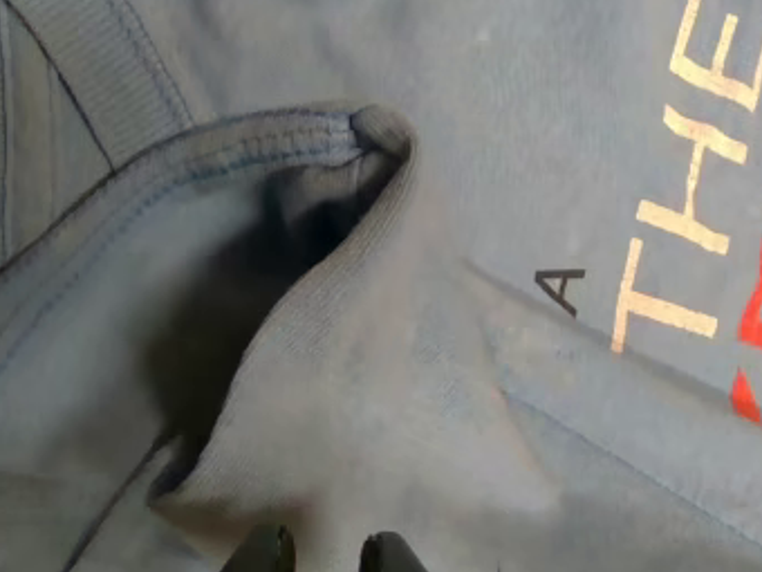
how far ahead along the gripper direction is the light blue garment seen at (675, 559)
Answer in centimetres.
~7.1 cm.
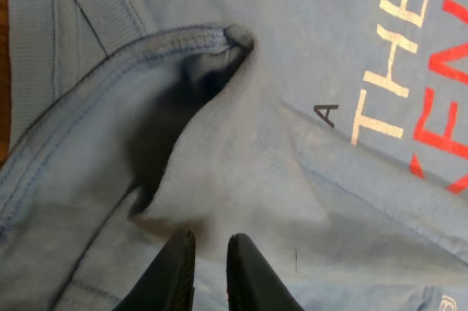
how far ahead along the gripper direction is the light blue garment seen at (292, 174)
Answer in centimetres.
~6.8 cm.
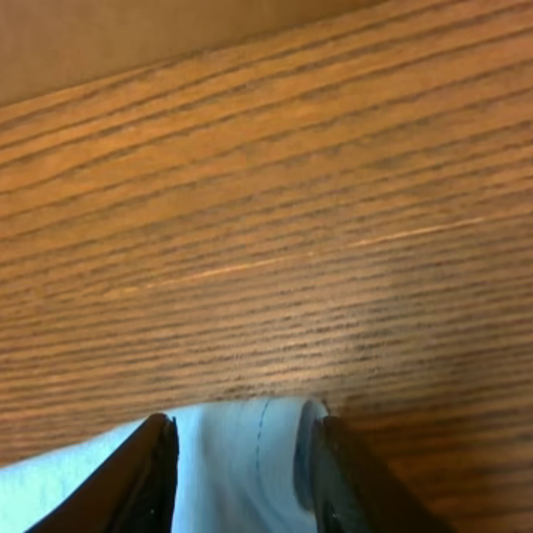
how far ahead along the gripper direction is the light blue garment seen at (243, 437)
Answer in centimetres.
~1.8 cm.
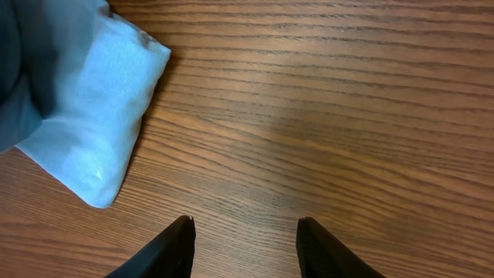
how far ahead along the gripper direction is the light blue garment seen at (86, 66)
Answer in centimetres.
~11.5 cm.
